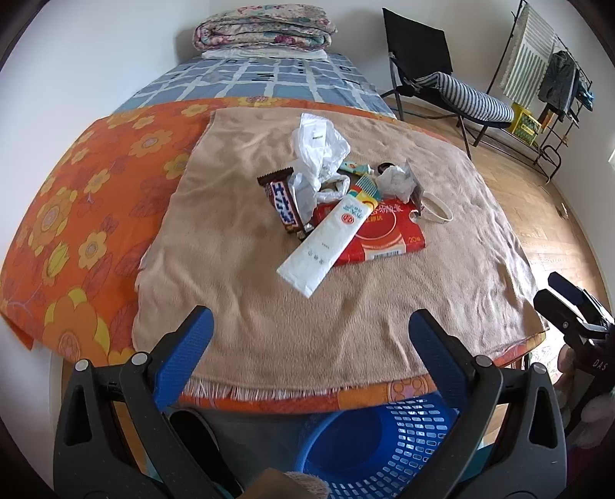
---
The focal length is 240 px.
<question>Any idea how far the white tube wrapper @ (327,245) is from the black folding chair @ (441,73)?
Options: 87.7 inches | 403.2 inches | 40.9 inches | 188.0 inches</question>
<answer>40.9 inches</answer>
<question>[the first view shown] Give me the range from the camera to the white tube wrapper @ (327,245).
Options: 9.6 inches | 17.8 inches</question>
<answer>9.6 inches</answer>
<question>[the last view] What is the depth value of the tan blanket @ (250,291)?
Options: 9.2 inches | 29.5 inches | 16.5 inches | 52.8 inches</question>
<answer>9.2 inches</answer>
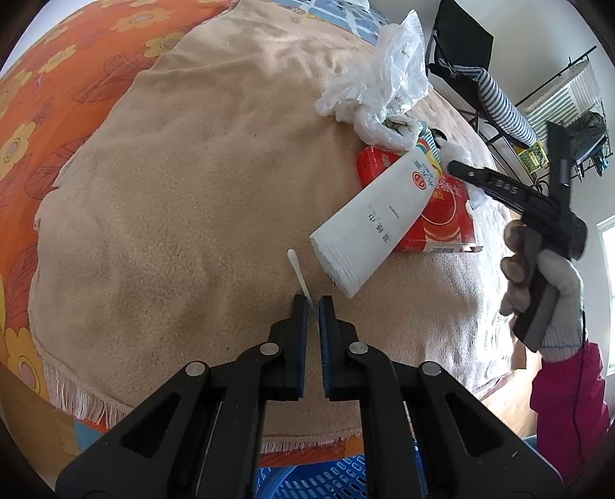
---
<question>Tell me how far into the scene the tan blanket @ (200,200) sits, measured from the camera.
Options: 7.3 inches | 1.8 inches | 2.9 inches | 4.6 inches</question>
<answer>4.6 inches</answer>
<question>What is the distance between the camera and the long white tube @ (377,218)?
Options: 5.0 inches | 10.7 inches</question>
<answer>5.0 inches</answer>
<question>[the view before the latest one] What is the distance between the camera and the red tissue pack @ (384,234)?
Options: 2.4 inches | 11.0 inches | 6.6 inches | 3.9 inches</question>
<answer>11.0 inches</answer>
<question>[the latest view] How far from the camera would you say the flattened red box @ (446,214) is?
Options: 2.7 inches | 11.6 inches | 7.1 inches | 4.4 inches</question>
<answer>7.1 inches</answer>
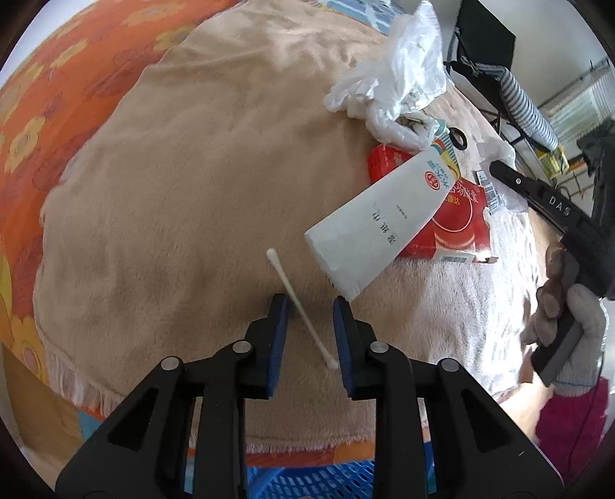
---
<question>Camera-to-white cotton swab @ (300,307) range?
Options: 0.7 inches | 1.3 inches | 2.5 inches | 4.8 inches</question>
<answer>4.8 inches</answer>
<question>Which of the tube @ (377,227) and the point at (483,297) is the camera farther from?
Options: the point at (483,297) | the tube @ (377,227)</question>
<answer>the point at (483,297)</answer>
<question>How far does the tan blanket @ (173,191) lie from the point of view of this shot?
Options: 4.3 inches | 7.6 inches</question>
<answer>4.3 inches</answer>
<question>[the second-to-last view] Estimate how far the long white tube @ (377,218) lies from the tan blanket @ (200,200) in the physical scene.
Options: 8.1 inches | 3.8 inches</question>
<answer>3.8 inches</answer>
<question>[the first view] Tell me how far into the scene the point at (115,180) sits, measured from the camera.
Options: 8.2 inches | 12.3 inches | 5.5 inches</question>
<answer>12.3 inches</answer>
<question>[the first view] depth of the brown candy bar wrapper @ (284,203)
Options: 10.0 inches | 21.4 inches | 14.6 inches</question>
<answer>10.0 inches</answer>
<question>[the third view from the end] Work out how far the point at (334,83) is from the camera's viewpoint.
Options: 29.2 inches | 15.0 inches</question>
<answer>29.2 inches</answer>
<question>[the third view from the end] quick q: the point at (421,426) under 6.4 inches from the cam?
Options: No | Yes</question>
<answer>No</answer>
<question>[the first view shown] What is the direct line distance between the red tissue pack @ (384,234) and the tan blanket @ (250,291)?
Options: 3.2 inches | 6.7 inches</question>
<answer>6.7 inches</answer>
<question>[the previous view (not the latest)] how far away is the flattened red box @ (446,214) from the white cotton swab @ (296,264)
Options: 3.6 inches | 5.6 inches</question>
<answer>5.6 inches</answer>
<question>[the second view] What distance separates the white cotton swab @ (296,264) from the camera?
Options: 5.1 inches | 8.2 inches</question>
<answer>5.1 inches</answer>
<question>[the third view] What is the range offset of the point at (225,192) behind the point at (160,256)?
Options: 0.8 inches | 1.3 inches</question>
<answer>0.8 inches</answer>
